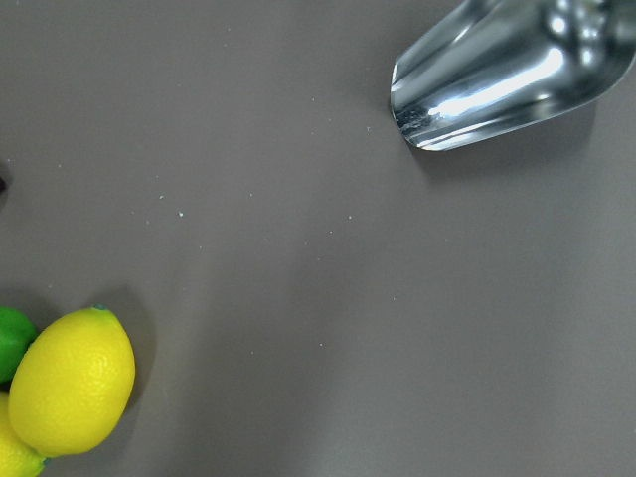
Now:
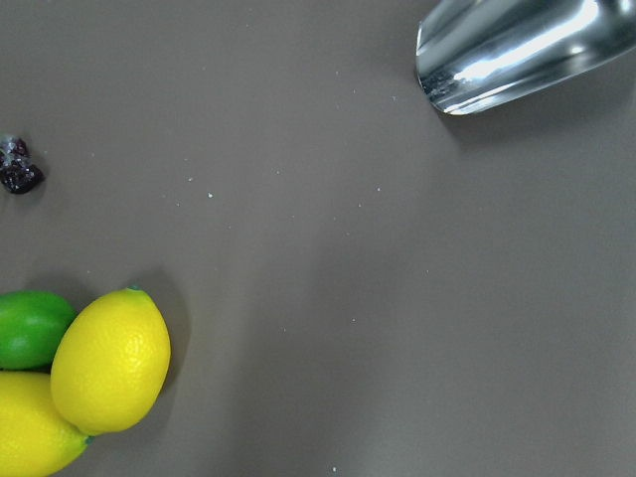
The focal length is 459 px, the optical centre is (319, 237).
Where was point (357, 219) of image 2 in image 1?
[327, 245]
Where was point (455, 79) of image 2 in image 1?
[428, 114]
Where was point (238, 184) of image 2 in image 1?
[210, 204]
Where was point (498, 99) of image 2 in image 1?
[468, 138]
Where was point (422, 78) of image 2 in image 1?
[396, 111]
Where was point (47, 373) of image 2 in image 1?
[4, 392]
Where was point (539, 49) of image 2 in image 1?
[507, 93]
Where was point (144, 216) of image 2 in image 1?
[112, 231]
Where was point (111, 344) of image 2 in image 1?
[74, 366]
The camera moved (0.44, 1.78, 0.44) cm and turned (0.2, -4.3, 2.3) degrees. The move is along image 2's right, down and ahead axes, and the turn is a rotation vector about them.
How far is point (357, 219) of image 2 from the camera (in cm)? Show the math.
Same point in image 1: (327, 245)
Lens distortion: small
Corrected for the turn = (327, 245) rotated by (-0.2, 4.3, -2.3) degrees = (362, 246)
Disparity in y = 246 − 219 = 27 px
Pixels from centre = 246 − 237 = 9 px
Depth = (focal length × move down − pixels from centre × move ahead) ÷ disparity = (459 × 1.78 − 9 × 0.44) ÷ 27 = (817.02 − 3.96) ÷ 27 = 813.06 ÷ 27 = 30.1 cm
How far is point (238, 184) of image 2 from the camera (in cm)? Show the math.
Same point in image 1: (210, 204)
Lens distortion: small
Corrected for the turn = (210, 204) rotated by (-0.2, 4.3, -2.3) degrees = (245, 210)
Disparity in y = 210 − 184 = 26 px
Pixels from centre = 210 − 237 = -27 px
Depth = (focal length × move down − pixels from centre × move ahead) ÷ disparity = (459 × 1.78 − (-27) × 0.44) ÷ 26 = (817.02 − (-11.88)) ÷ 26 = 828.9 ÷ 26 = 31.9 cm
